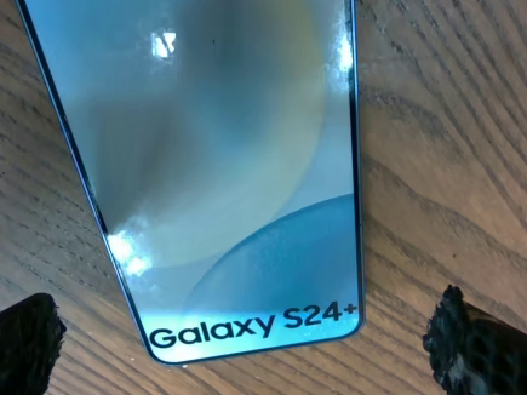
[request] Up or down from the gripper's aim in the wrist cam: how far to the phone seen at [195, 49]? Tell me briefly.
[reply] 2.3 in up in the tool frame.
[request] Identify whether the phone is left or right of the gripper in the image. Tell me briefly.
[reply] Going by the photo, left.
[request] What forward distance along the tool axis separates the fingertips from the phone? Tell me briefly.
[reply] Close to 1.1 in.
